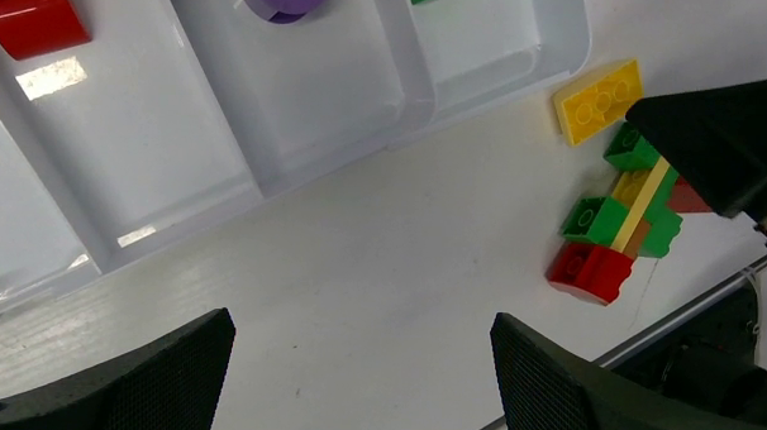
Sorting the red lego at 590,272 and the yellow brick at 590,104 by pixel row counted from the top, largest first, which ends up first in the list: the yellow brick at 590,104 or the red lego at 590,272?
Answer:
The red lego
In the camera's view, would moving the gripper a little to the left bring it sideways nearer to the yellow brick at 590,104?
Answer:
No
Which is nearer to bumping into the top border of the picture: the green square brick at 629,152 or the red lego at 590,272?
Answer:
The green square brick
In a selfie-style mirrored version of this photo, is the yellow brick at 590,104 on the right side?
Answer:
No
